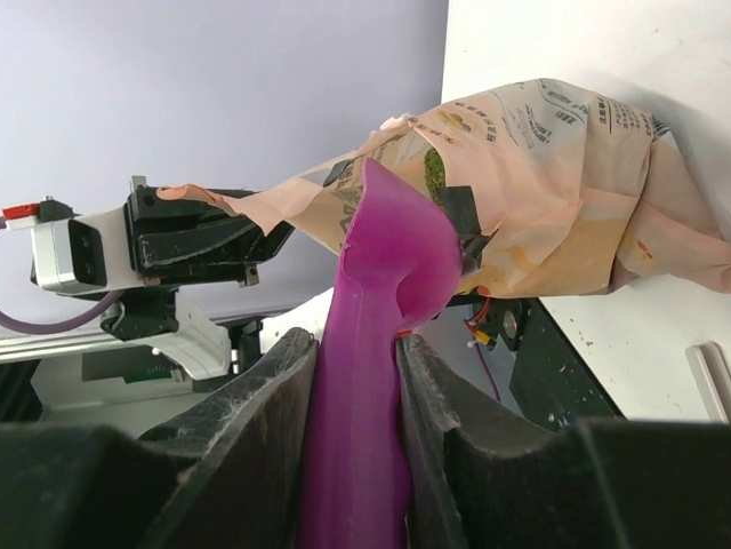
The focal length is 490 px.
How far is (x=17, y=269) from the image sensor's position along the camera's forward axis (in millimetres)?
805

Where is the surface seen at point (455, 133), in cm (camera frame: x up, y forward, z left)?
(6.7, 23.2, -4.2)

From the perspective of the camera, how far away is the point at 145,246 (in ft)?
1.103

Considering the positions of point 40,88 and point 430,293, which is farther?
point 40,88

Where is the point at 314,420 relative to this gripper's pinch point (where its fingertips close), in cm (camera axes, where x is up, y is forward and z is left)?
(-1.3, -4.5, 0.8)

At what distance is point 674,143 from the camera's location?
275 millimetres

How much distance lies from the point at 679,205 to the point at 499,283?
0.108 meters

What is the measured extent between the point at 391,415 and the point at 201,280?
11.93 inches

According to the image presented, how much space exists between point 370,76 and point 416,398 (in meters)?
0.700

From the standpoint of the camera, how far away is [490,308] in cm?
57.2

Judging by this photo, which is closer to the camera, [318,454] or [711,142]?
[318,454]

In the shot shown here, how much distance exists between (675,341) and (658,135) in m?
0.128

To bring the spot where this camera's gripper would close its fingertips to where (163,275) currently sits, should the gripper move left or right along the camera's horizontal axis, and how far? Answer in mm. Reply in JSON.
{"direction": "left", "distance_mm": 142}

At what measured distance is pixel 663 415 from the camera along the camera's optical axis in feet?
1.077

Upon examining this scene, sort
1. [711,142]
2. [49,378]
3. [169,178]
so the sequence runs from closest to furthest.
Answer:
1. [711,142]
2. [169,178]
3. [49,378]

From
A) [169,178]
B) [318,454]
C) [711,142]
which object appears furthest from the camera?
[169,178]

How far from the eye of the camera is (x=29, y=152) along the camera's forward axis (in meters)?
0.699

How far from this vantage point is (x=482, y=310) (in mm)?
583

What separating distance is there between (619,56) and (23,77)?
2.314ft

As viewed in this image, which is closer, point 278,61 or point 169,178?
point 278,61

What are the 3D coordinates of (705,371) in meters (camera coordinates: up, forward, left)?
(-0.055, 0.279, -0.194)

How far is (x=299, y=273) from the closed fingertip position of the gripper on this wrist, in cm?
75.6

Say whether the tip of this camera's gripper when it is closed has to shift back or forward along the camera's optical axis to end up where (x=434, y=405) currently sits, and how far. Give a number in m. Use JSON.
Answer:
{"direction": "back", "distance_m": 0.065}

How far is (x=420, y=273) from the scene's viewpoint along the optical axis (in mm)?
158

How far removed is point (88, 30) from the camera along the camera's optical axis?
2.043 feet

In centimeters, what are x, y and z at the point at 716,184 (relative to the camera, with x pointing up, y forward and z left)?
(4.9, 26.4, -19.0)

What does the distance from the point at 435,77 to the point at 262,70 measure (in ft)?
0.833
